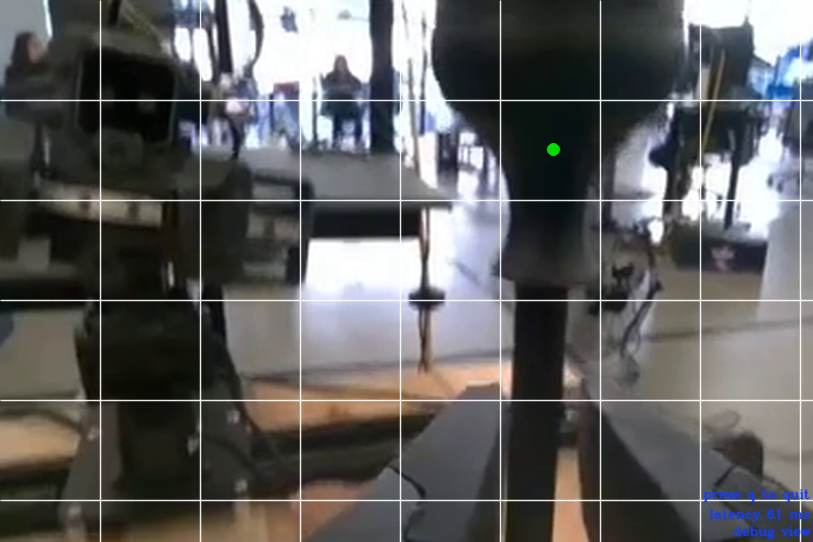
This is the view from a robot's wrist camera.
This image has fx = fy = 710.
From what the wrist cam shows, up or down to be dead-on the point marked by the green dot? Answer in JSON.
{"answer": "up"}

